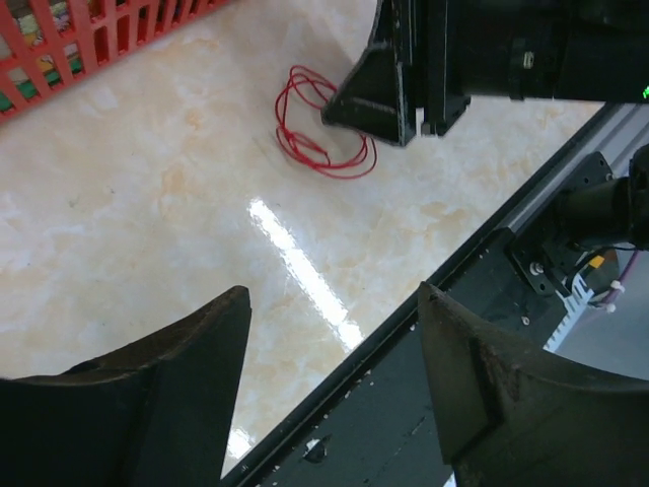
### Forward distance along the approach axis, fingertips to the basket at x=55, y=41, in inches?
4.4 inches

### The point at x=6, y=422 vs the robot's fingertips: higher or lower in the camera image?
lower

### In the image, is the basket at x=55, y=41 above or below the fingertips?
above

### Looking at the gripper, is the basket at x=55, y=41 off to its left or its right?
left

